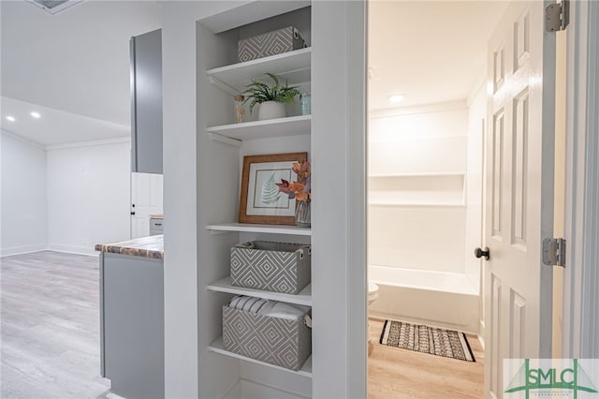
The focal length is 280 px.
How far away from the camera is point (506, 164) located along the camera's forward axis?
1264mm

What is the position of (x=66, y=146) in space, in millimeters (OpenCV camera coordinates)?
(-4913, -1117, 5855)

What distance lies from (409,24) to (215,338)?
2183mm

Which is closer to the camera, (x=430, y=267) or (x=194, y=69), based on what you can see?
(x=194, y=69)

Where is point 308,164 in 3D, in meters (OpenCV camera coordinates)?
(0.04, -0.16, 1.30)

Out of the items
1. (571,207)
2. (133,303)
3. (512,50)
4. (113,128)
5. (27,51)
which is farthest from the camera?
(113,128)

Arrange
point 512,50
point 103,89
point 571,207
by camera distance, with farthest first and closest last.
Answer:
point 103,89, point 512,50, point 571,207

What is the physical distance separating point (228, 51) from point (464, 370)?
8.71 feet

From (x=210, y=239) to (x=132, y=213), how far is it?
463 cm

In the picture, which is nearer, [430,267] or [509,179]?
[509,179]

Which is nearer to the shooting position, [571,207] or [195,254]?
[571,207]

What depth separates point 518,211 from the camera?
1.15 m

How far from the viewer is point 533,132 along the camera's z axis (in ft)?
3.27

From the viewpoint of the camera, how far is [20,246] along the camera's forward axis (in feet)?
18.8

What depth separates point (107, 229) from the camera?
217 inches

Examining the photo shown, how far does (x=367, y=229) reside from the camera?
113cm

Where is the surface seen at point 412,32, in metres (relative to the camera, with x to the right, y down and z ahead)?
(0.74, -1.09, 1.81)

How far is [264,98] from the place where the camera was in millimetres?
1417

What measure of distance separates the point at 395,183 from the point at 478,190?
968 mm

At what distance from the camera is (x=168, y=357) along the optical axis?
1.47 meters

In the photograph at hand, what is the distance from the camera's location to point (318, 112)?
3.75 feet

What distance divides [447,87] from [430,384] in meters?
2.58

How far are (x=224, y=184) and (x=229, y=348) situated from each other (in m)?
0.86
